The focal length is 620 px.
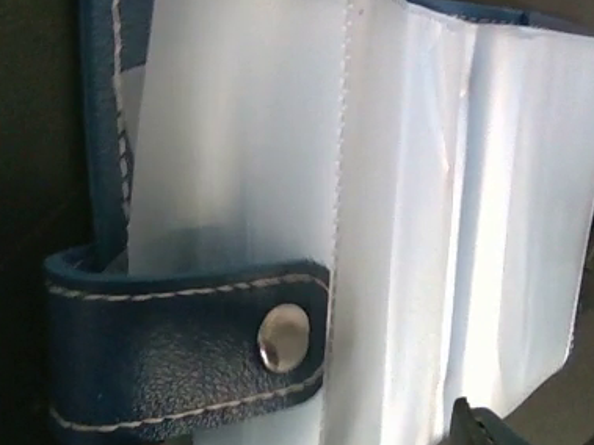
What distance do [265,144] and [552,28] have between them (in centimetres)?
11.1

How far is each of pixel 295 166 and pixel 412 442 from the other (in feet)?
0.243

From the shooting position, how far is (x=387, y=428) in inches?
4.77

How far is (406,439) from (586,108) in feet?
0.327

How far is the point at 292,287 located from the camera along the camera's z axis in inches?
3.21

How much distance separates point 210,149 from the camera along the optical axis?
0.084m

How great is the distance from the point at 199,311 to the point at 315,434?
0.038 metres

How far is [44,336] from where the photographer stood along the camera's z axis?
8.6 centimetres

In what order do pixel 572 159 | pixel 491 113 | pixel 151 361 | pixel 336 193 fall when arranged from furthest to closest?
pixel 572 159
pixel 491 113
pixel 336 193
pixel 151 361

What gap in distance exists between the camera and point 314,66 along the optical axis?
91mm

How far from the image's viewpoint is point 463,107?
4.92 inches

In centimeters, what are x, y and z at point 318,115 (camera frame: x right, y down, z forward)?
(0.3, -1.6, 9.2)

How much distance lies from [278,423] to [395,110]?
0.056m

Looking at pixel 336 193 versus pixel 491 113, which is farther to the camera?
pixel 491 113

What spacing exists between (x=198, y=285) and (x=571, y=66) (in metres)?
0.122

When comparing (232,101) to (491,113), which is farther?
(491,113)

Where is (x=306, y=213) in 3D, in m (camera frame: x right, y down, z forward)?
(0.001, -0.001, 0.092)

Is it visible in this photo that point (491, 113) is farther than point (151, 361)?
Yes

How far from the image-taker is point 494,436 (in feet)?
0.255

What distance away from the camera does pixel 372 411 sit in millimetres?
114

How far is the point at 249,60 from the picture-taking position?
0.085 meters

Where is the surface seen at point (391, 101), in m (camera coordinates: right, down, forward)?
(0.016, -0.021, 0.104)

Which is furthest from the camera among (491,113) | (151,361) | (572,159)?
(572,159)
